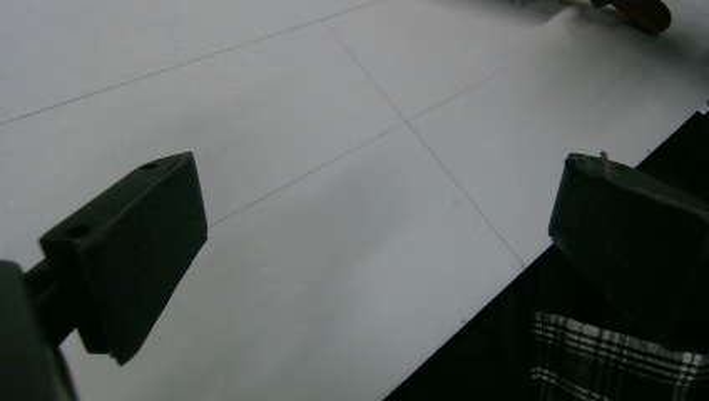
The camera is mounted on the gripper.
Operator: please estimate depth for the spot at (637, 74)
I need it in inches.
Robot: 11.6
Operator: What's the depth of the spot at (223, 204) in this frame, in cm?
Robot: 17.6
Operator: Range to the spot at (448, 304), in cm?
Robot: 18.1
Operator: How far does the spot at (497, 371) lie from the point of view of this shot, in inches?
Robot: 7.0
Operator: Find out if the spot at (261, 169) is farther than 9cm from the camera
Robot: Yep.
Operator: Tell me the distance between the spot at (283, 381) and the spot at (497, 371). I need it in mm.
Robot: 104
